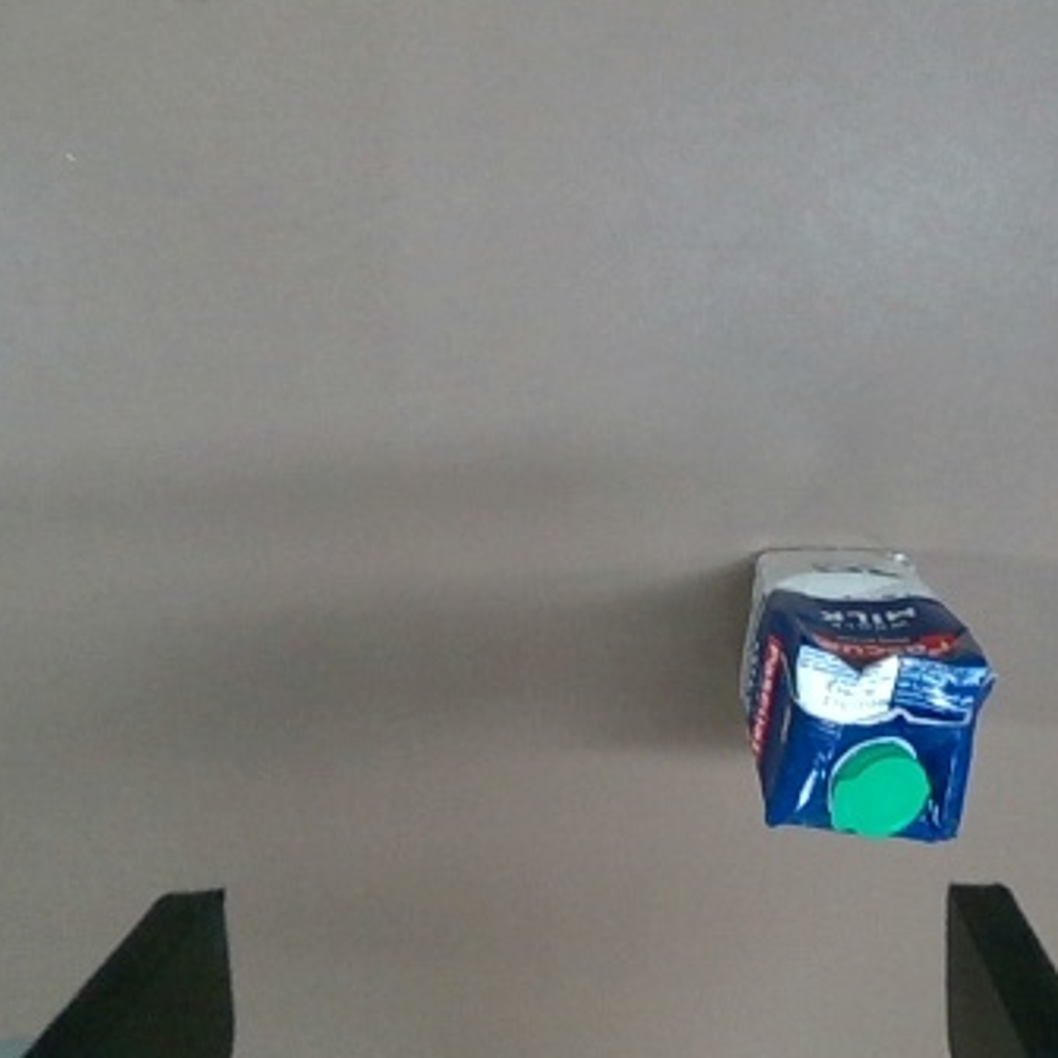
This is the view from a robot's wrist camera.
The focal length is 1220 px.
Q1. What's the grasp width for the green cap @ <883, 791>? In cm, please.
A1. I'd say 3.4 cm.

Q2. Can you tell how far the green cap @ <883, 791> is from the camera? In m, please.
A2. About 0.396 m from the camera.

